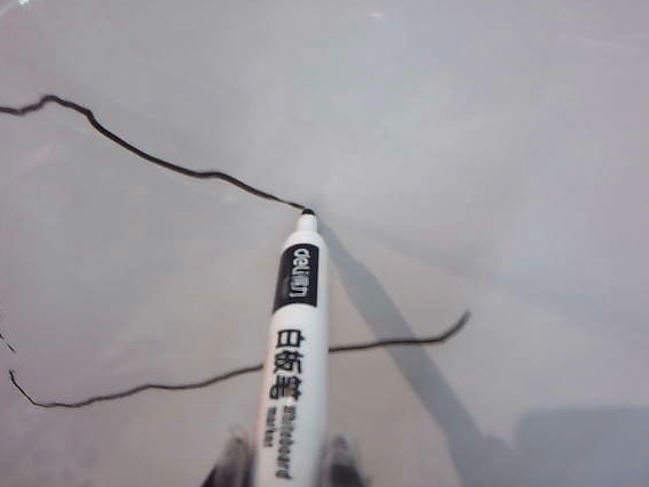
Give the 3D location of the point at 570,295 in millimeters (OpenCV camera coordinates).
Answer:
(90, 19, 189)

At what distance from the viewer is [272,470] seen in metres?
0.084

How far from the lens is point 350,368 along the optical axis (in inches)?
9.43

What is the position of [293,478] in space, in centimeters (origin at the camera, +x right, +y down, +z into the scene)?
(-0.5, 3.7, 8.2)

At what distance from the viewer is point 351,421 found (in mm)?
256

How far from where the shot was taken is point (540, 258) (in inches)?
7.34

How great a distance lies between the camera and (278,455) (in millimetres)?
87

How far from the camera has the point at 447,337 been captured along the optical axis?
21.5 centimetres

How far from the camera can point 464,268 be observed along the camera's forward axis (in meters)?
0.198

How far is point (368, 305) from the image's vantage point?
0.221 m

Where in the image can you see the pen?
(292, 352)
